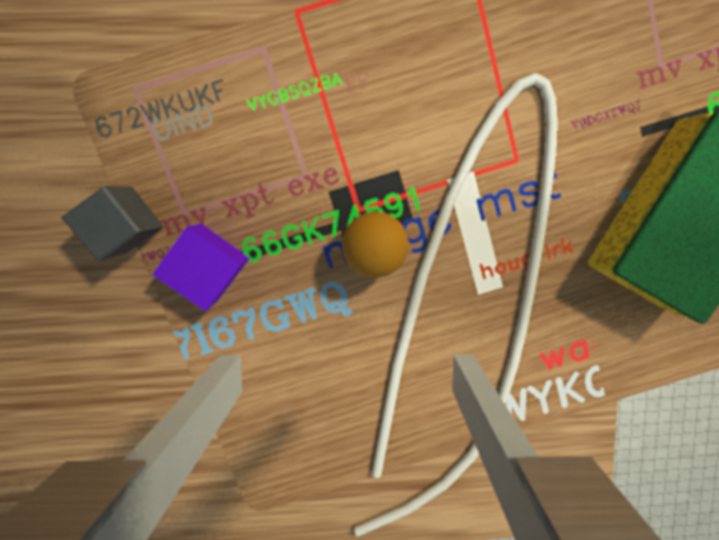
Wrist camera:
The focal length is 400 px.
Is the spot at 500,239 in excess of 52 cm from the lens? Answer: no
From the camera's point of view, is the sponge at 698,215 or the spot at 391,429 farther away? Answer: the spot at 391,429
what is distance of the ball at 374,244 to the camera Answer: about 21.8 cm
